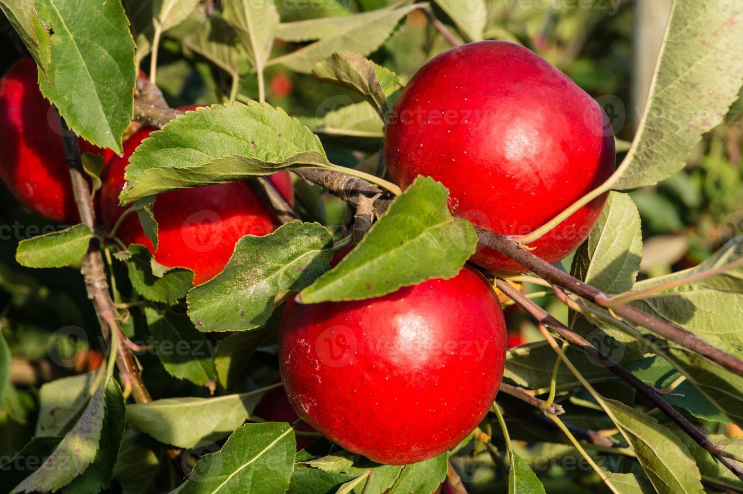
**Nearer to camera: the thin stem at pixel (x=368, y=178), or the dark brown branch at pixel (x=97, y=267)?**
The nearer one is the thin stem.

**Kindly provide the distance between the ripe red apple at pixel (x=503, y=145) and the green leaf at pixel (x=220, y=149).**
Close to 90 mm.

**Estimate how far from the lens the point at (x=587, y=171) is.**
Looks like 318 mm.

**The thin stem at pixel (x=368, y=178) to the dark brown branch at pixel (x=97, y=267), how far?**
Straight line: 138 mm.

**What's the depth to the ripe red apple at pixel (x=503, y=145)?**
I'd estimate 307 mm.

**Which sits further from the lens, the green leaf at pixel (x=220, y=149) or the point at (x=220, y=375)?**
The point at (x=220, y=375) is deeper.

